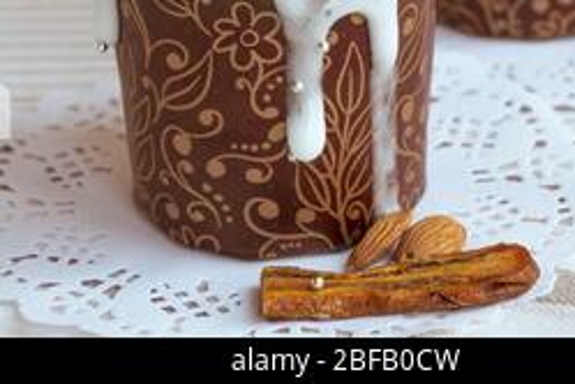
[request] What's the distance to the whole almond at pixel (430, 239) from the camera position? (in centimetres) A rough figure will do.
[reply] ~77 centimetres
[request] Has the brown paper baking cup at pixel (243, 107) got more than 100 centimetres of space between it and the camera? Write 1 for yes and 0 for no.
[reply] 0
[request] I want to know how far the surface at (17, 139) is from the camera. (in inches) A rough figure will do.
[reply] ~33 inches
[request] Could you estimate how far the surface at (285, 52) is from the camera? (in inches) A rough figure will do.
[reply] ~30 inches
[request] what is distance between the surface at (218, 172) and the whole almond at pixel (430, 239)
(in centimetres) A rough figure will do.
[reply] ~6 centimetres
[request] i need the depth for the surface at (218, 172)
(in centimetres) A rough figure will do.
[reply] ~78 centimetres
